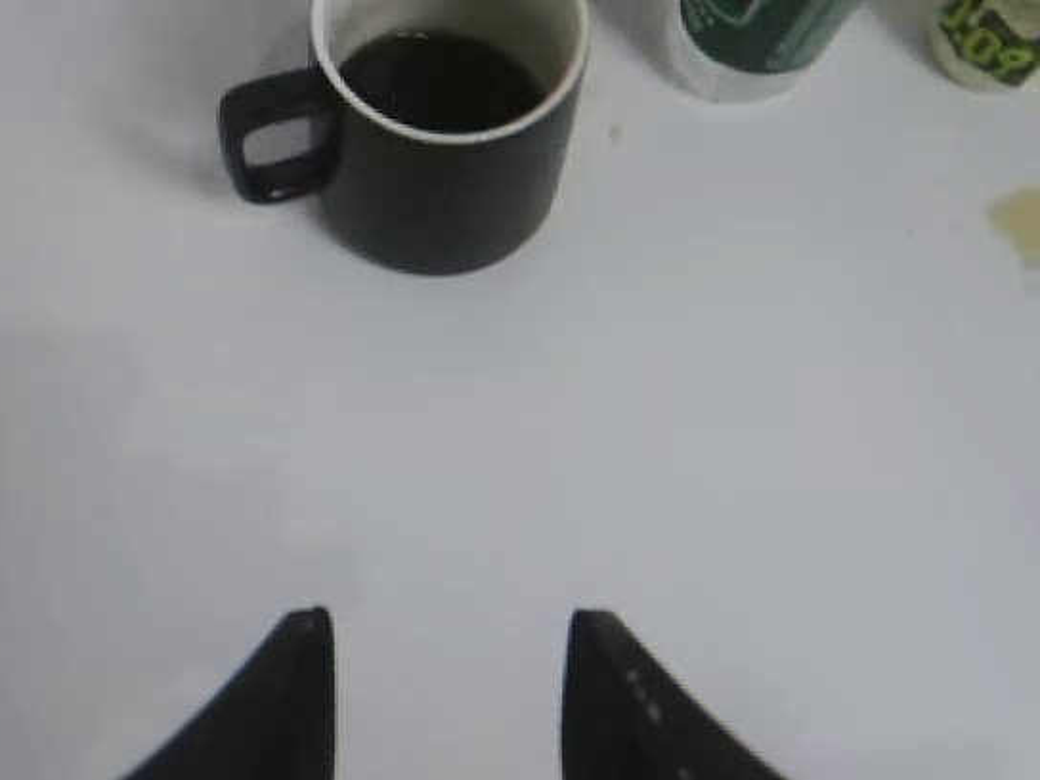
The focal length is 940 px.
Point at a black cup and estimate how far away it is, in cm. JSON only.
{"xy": [431, 201], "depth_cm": 28.6}
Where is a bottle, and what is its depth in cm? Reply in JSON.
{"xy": [731, 48], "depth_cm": 32.9}
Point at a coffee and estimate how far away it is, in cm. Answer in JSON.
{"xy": [434, 81], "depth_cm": 30.5}
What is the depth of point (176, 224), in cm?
33.4
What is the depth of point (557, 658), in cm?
30.2
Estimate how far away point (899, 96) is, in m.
0.36
